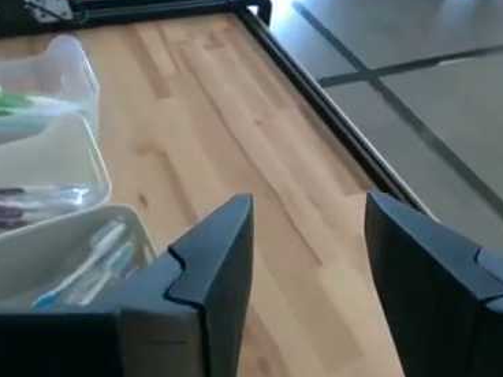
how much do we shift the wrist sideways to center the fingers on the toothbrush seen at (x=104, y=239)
Left: 6.2 in.
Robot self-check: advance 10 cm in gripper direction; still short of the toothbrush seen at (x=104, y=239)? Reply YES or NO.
YES.
